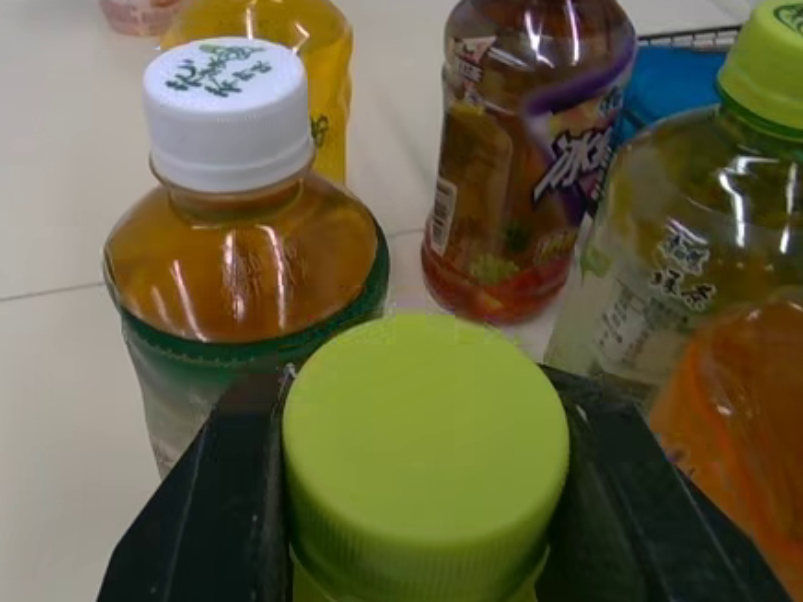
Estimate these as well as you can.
1. If the wrist camera were rolled a half turn about its viewing axis before the shot, which side of the purple-capped bottle at [540, 43] would the white cap at [223, 98] appear on, left or right?
A. right
B. left
A
2. If the purple-capped bottle at [540, 43] were moved halfway toward the white cap at [223, 98], would it then be right of the white cap at [223, 98] in the camera's view?
A. no
B. yes
B
3. If they were matching objects, which would take up more pixels in this wrist-camera shot, the green cap at [430, 442] or the purple-capped bottle at [540, 43]?
A. the purple-capped bottle
B. the green cap
B
4. Making a collage where they overlap and the real depth order is kept, which of the purple-capped bottle at [540, 43] or the green cap at [430, 442] goes behind?
A. the purple-capped bottle
B. the green cap
A
